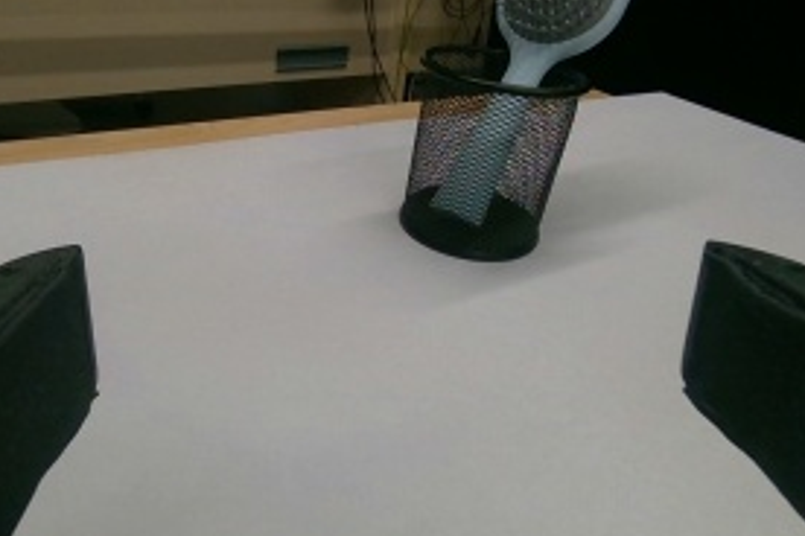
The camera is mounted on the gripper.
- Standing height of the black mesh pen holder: 9.7 centimeters
